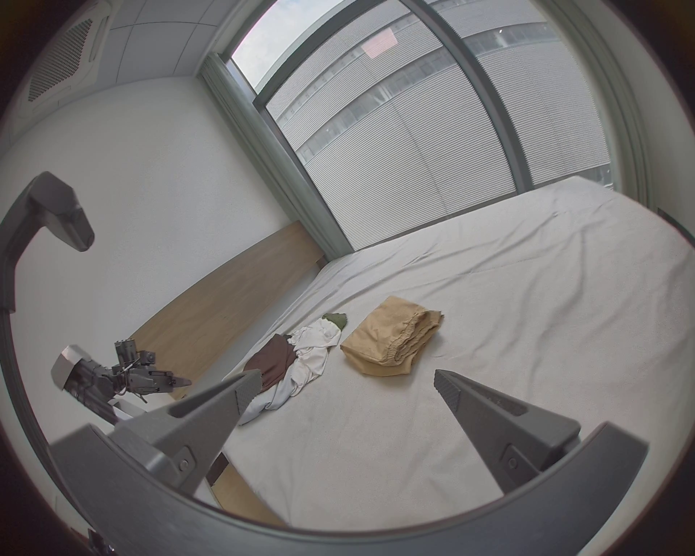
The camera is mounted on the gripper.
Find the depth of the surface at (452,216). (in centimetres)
114.7

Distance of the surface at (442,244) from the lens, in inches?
32.6

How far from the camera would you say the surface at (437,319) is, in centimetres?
45.2

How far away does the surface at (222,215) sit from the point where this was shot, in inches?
43.6

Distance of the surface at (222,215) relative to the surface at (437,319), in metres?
1.381

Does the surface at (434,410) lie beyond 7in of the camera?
yes

